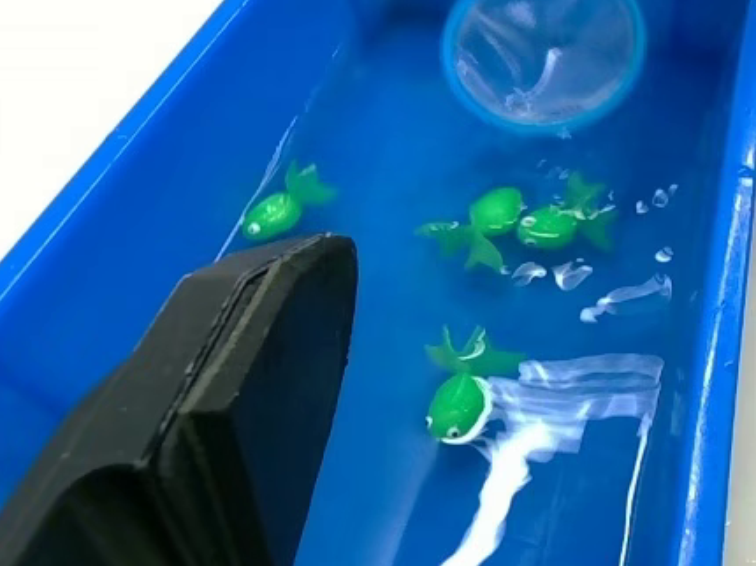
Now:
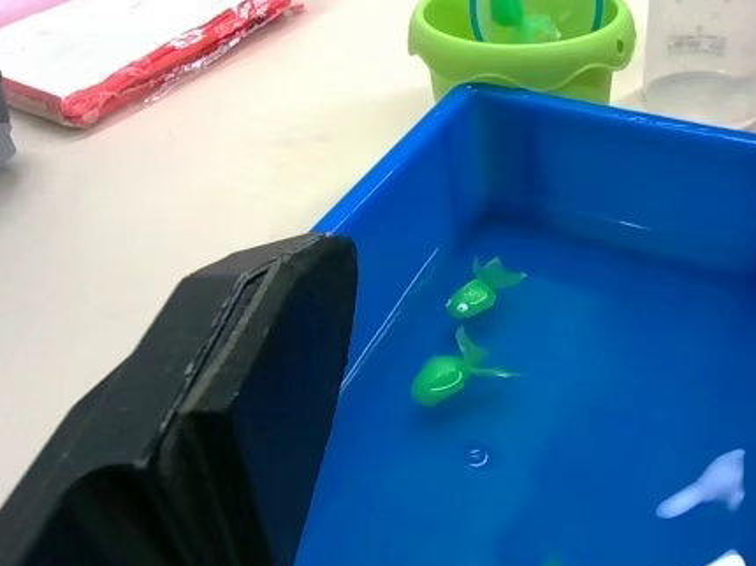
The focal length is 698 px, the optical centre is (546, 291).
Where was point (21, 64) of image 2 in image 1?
out of view
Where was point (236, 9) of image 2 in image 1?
out of view
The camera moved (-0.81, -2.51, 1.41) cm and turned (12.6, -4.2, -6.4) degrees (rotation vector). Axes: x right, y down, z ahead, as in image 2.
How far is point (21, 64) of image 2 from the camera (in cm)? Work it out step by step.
Match in image 1: out of view, so can't triangulate
Depth by eye ≈ 49.4 cm
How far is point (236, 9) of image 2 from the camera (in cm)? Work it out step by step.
Match in image 1: out of view, so can't triangulate
Depth by eye ≈ 54.6 cm
